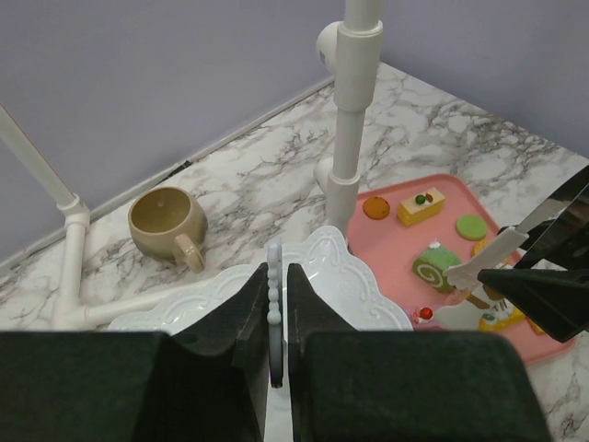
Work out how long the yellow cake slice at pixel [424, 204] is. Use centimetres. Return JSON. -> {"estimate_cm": 7.3}
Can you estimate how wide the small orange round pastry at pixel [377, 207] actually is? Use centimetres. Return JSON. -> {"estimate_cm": 4.2}
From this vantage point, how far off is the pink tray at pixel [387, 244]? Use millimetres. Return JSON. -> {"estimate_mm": 532}
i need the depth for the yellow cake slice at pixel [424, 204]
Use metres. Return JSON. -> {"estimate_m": 0.529}
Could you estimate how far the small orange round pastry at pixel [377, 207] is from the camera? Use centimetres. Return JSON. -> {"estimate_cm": 56.7}
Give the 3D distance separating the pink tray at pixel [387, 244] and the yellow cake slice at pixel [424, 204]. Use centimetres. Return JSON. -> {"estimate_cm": 7.9}
